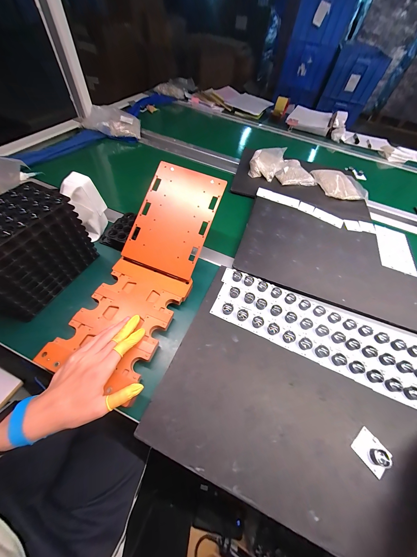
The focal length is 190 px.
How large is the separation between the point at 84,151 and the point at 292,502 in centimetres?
108.2

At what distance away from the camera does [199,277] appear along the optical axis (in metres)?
0.469

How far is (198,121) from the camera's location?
1.143 meters

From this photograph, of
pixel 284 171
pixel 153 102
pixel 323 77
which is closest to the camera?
pixel 284 171

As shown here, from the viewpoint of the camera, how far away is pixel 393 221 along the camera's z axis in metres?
0.694

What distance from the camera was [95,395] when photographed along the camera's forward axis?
0.274m

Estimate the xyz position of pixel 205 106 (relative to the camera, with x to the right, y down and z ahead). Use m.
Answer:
(-0.018, -0.944, 1.070)

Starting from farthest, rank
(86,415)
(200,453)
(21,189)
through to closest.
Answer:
(21,189), (200,453), (86,415)

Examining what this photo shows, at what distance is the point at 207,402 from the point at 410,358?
1.395 feet

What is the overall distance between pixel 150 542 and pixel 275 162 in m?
1.304

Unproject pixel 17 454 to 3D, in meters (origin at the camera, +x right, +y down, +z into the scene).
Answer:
(-0.357, 0.328, 0.364)

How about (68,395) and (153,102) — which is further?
(153,102)

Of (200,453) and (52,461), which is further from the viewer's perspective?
(52,461)

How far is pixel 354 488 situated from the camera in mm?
289

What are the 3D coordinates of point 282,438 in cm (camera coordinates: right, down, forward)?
(11.9, 25.6, 31.1)

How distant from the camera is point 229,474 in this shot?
0.930 feet

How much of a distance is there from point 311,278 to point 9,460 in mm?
718

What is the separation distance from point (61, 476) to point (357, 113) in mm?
2888

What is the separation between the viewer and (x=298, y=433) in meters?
0.318

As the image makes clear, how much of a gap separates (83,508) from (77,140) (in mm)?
1055

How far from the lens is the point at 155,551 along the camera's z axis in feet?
1.886

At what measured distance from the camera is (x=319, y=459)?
0.998 feet

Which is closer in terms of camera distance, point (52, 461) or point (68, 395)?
point (68, 395)
